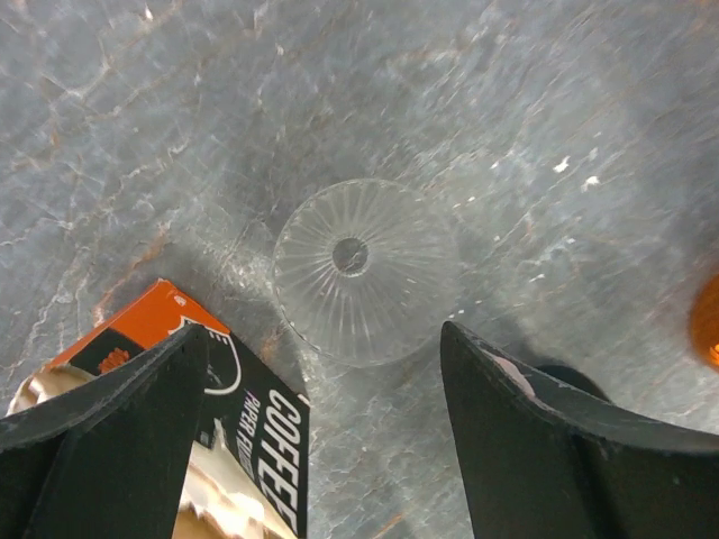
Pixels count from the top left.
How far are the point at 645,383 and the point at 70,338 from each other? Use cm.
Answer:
Roughly 41.3cm.
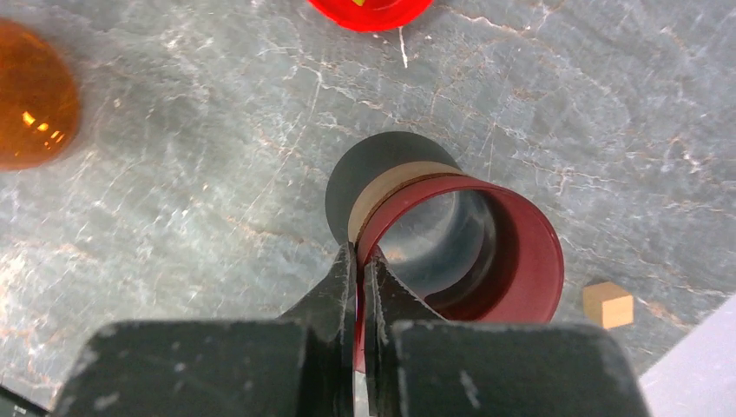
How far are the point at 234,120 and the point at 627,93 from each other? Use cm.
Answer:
Roughly 27.9cm.
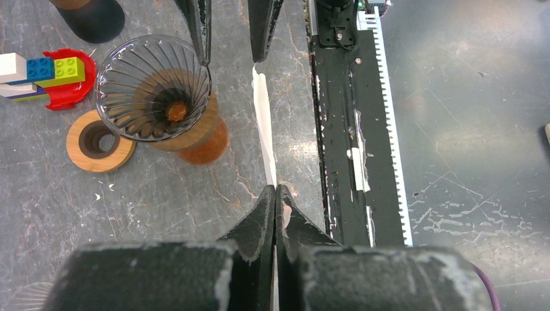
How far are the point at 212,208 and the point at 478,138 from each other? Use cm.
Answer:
Roughly 45.7cm.
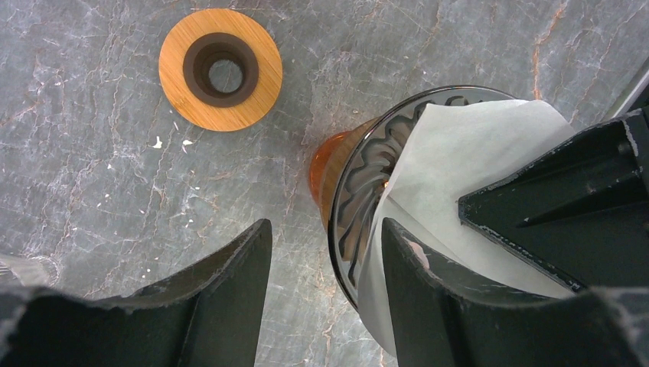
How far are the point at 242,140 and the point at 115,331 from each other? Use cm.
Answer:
Roughly 27.3cm.
